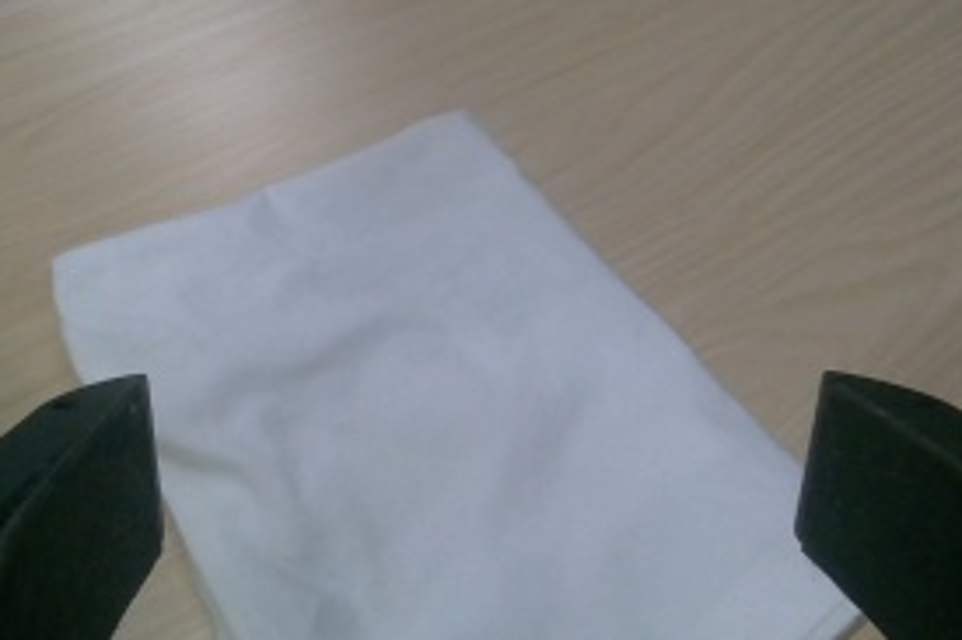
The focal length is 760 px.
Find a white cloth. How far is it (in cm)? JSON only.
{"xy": [481, 491], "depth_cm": 21.9}
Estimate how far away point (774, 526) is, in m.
0.207
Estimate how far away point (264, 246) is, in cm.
26.1
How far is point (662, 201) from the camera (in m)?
0.298
